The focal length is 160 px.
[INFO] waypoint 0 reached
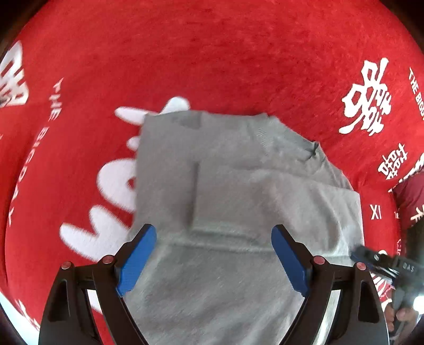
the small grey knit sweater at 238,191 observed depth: 19.9 centimetres
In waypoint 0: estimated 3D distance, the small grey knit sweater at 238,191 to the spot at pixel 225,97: 13.3 centimetres
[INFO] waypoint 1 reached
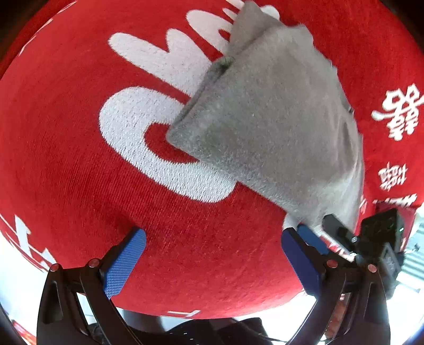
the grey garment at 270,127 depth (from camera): 13.0 centimetres
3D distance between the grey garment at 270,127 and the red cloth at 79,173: 15.5 centimetres
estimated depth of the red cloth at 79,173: 8.7 centimetres
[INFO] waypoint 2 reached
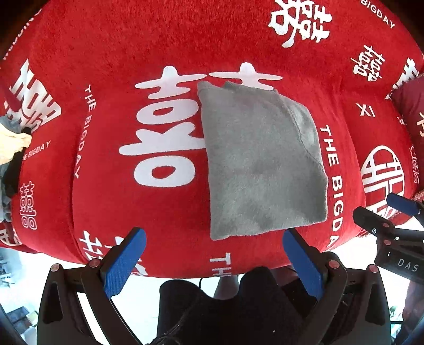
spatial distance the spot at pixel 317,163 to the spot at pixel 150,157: 30.8 centimetres
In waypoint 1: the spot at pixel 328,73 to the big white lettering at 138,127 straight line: 30.6 centimetres
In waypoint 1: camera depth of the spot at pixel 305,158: 15.3 centimetres
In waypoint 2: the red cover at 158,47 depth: 27.1 centimetres
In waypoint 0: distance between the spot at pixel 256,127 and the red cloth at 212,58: 12.6 centimetres
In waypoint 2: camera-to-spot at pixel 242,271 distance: 30.0 centimetres
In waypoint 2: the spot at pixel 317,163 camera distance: 23.8 centimetres
